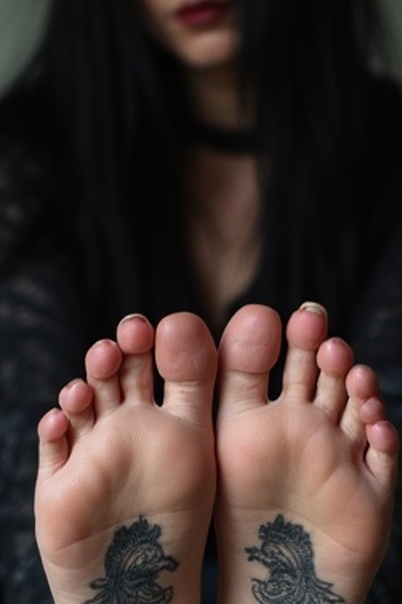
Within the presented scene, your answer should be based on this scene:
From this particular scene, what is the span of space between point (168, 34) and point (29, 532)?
48 cm

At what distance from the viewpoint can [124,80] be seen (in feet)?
4.28

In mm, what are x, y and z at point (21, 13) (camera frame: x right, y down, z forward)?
(-226, -364, 1970)

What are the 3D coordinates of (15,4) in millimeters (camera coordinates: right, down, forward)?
(-234, -375, 1969)

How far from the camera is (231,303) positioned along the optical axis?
126 cm

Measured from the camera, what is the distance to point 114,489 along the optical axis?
29.3 inches

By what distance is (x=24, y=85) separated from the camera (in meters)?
1.35

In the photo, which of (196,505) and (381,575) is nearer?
(196,505)

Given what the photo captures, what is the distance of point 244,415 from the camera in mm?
766

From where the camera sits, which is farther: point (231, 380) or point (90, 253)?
point (90, 253)

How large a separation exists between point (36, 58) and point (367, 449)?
0.70 m

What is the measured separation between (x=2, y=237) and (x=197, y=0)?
0.25m

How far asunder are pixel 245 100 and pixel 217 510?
0.61 meters

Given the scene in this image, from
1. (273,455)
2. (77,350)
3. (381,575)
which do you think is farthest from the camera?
(77,350)

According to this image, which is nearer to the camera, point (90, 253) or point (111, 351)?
point (111, 351)

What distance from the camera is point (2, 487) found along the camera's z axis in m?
1.05

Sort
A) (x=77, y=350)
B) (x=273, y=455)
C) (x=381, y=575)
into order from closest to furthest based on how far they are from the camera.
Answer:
(x=273, y=455), (x=381, y=575), (x=77, y=350)

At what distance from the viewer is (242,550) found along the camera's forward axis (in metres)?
0.78

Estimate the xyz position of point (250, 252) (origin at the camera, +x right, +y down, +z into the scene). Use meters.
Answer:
(0.04, -0.04, 1.30)

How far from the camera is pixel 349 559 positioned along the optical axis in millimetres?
756

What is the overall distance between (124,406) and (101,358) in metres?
0.03

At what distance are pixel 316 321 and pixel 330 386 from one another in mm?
33

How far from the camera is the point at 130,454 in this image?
746 millimetres
